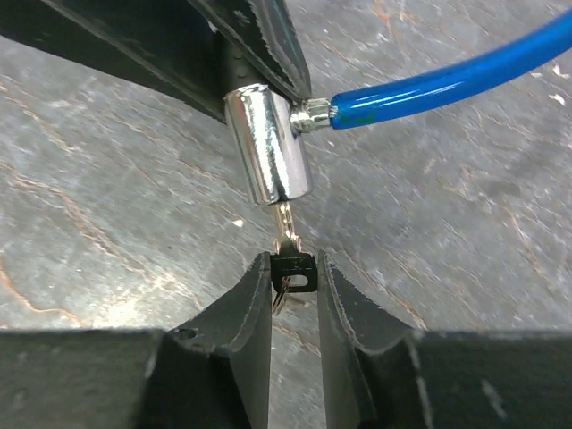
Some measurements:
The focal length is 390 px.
Estimate the camera's range to the spot at (377, 114).
(A) 0.249m
(B) 0.126m
=> B
Estimate how far from the lens the spot at (253, 81) is.
(A) 0.389m
(B) 0.692m
(C) 0.219m
(D) 0.123m
=> D
Camera-to-spot at (207, 200) range?
(A) 0.378m
(B) 0.212m
=> B
